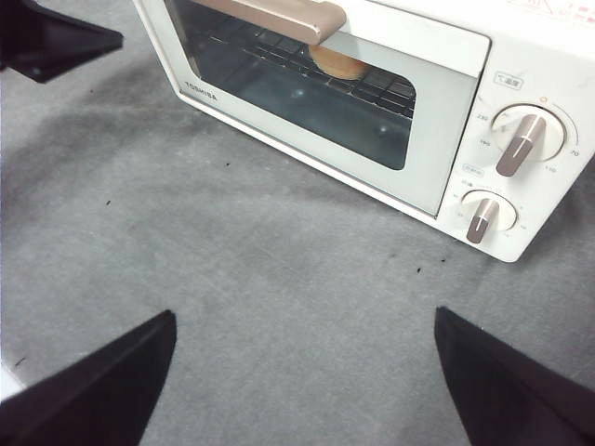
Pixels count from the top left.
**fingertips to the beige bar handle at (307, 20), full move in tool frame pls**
Right: 0.001 m, up: 0.091 m and forward: 0.150 m.

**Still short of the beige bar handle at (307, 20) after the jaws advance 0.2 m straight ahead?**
No.

